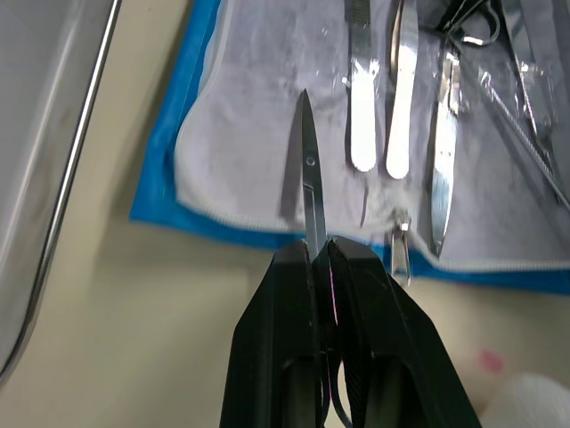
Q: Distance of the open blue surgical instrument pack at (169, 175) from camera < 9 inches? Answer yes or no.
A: Yes
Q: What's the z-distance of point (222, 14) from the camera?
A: About 6.0 inches.
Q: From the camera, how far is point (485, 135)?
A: I'd estimate 6.1 inches.
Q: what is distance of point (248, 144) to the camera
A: Somewhere near 5.5 inches.
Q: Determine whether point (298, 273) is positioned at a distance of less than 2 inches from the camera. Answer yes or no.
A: No
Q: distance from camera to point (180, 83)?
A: I'd estimate 5.4 inches.
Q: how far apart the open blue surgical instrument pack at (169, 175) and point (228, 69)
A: Around 2.1 inches.
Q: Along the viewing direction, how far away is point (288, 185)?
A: About 5.3 inches.
